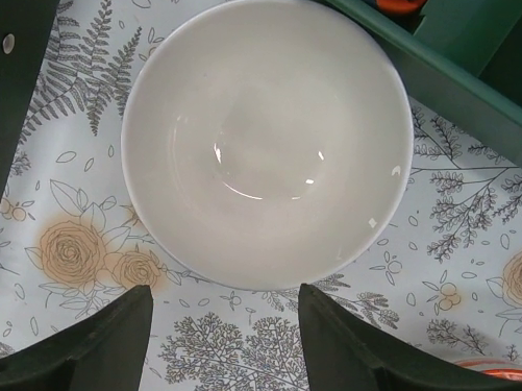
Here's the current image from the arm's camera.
Which vertical direction in the image is the green compartment tray near (x=478, y=54) from the plain white round ceramic bowl near (x=267, y=137)? Answer up or down.
Up.
For the plain white round ceramic bowl near (x=267, y=137) to end up at the green compartment tray near (x=478, y=54), does it shift right or left?
Right.
Picture the gripper moving 7in forward the way it points: would its fingertips end up short of the green compartment tray near (x=478, y=54)?
No.
